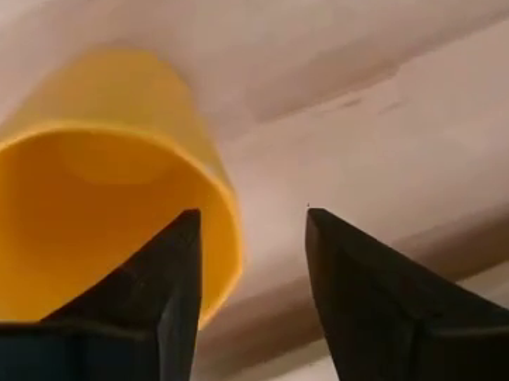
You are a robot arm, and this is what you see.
Where does the yellow mug located at [86, 222] sit, left or right, with respect to the gripper?
Answer: left
How far must the jaws travel forward to reach the level of the yellow mug located at [86, 222]?
Answer: 2.9 in
